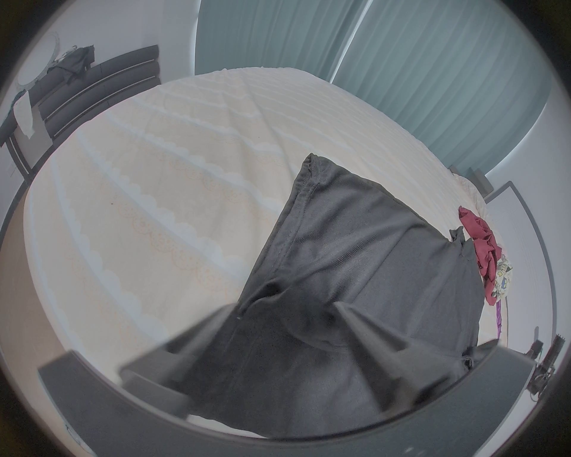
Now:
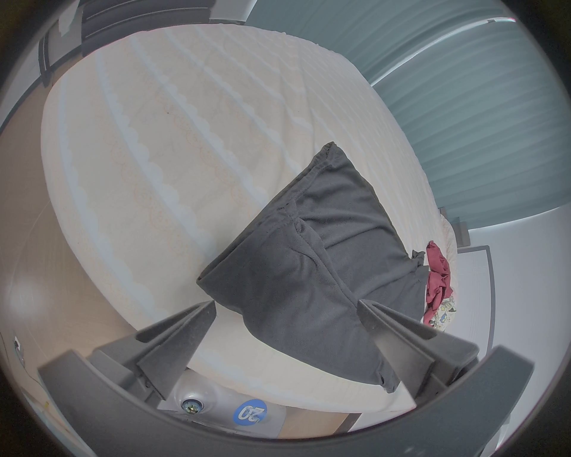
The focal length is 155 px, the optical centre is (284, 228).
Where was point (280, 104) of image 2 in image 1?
[234, 139]
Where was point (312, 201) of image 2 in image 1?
[311, 243]
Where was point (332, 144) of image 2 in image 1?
[311, 156]
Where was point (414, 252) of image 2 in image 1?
[452, 231]
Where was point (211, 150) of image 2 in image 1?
[162, 231]
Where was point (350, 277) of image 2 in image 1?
[396, 313]
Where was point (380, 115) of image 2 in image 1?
[351, 105]
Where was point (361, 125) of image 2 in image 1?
[337, 122]
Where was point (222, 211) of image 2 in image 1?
[193, 307]
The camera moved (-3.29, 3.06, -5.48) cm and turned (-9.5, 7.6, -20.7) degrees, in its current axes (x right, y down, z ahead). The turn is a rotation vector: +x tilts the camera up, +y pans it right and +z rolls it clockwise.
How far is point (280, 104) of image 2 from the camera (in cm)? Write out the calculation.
In image 1: (234, 139)
Lens distortion: too large to triangulate
Estimated depth ≈ 22.0 cm
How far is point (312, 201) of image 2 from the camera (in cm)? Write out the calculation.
In image 1: (311, 243)
Lens distortion: small
Corrected for the turn = (311, 243) rotated by (9.5, -7.6, 20.7) degrees = (288, 222)
Parallax in x = 288 − 312 = -24 px
Pixels from centre = 288 − 284 = 4 px
Depth = (focal length × move right − pixels from centre × move ahead) ÷ parallax = (155 × (-3.29) − 4 × (-5.48)) ÷ (-24) = (-509.95 − (-21.92)) ÷ (-24) = -488.03 ÷ (-24) = 20.3 cm
